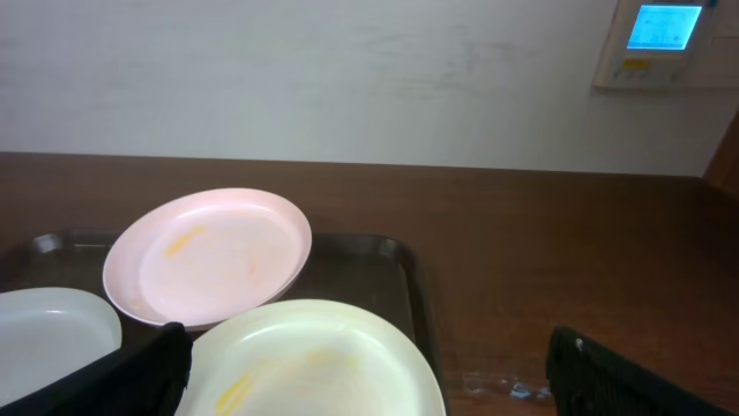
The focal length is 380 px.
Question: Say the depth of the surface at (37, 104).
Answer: 586 mm or so.

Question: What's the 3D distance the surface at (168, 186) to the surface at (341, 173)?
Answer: I'd say 253 mm.

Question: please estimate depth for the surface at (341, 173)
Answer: It's roughly 596 mm from the lens.

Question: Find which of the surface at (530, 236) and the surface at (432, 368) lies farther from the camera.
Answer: The surface at (530, 236) is further away.

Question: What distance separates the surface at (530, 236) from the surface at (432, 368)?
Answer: Roughly 242 mm.

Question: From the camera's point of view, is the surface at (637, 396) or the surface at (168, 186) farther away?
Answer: Probably the surface at (168, 186).

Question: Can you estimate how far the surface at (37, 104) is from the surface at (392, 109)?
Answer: Straight line: 560 mm.

